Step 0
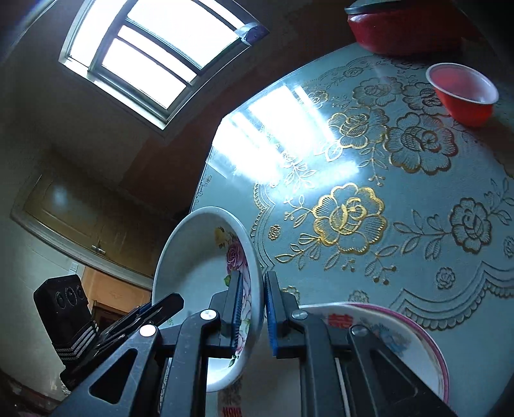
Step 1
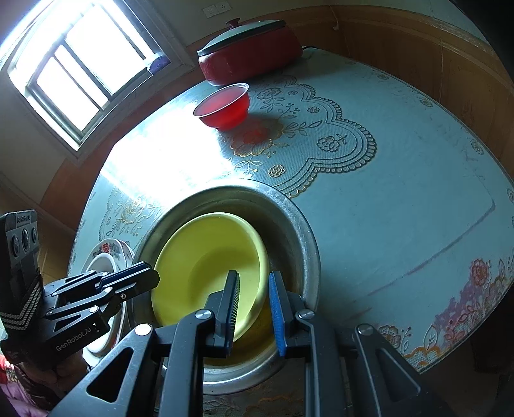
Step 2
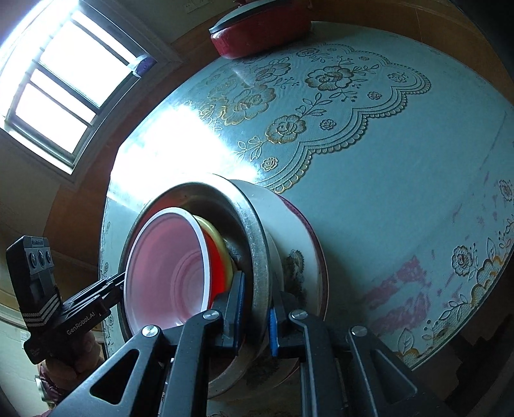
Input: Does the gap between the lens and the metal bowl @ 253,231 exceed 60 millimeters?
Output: yes
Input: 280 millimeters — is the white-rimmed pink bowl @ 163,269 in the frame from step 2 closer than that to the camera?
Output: yes
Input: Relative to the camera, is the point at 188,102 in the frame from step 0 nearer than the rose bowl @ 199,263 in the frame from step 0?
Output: no
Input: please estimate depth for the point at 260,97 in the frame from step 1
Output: 363 millimeters
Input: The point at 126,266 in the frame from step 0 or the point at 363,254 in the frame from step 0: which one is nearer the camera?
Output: the point at 363,254 in the frame from step 0
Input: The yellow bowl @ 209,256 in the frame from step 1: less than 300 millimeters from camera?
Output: yes
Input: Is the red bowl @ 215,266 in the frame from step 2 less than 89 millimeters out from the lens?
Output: no
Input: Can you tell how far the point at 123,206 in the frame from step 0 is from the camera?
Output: 2201 millimeters
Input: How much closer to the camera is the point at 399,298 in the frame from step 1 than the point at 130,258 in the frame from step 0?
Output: 1970 millimeters
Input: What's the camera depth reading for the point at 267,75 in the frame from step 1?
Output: 430 millimeters
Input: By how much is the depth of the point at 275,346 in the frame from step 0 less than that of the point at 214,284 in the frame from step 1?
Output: 109 millimeters
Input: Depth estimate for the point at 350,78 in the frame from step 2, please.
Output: 223 millimeters
